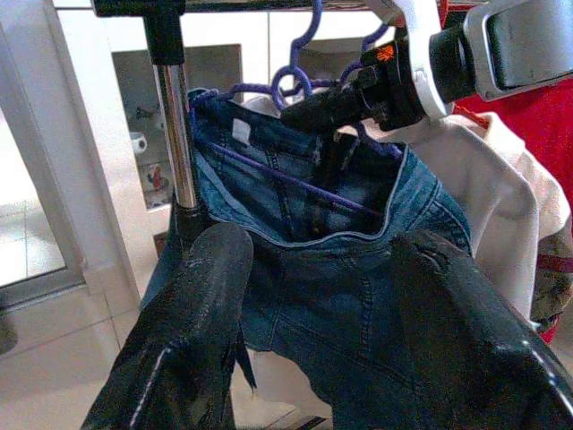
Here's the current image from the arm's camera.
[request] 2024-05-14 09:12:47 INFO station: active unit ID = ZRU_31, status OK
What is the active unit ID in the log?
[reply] ZRU_31
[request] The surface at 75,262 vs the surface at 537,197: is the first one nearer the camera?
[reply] no
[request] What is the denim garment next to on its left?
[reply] A shiny metal pole
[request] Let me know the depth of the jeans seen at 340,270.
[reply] 31.8cm
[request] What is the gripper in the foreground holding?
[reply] Nothing; its fingers are apart
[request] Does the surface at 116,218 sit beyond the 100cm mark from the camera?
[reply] no
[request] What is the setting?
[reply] It is an indoor room with a clothes rack, white cabinets and a light tiled floor.
